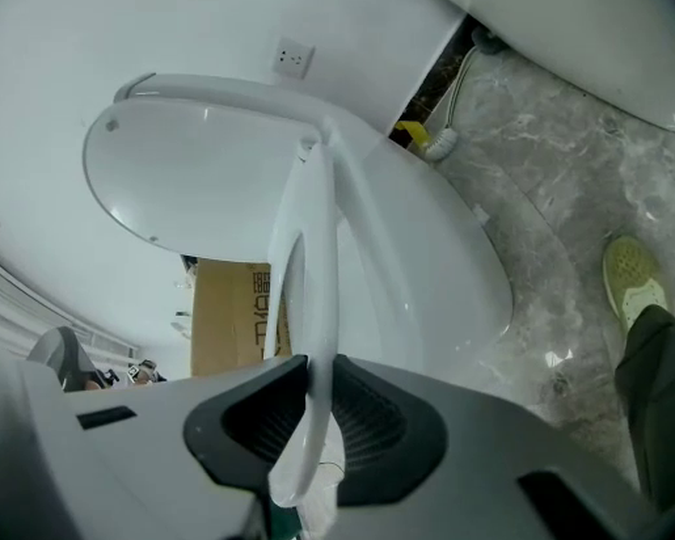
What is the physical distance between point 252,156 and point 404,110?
0.545m

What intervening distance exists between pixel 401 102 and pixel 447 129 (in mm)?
164

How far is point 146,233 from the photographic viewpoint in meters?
0.333

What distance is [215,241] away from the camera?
399 mm

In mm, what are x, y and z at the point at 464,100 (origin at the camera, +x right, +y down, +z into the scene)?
(379, -485, 413)

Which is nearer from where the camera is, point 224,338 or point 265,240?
point 265,240

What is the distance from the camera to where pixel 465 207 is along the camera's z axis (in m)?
0.456

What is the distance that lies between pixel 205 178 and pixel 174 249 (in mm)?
241

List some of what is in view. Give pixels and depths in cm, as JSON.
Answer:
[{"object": "lid", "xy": [194, 165], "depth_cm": 24.2}]

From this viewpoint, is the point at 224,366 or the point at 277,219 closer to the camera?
the point at 277,219

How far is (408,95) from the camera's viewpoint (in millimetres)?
464

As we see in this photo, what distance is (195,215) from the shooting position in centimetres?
32.9

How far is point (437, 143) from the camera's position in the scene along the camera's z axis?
0.488 meters

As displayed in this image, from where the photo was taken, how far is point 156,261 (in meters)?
0.785

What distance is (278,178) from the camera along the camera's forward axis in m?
0.299

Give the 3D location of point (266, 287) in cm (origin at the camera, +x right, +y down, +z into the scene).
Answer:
(-24.2, 6.2, 65.4)

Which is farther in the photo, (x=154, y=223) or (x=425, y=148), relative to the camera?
(x=425, y=148)

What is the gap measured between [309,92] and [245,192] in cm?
36.3
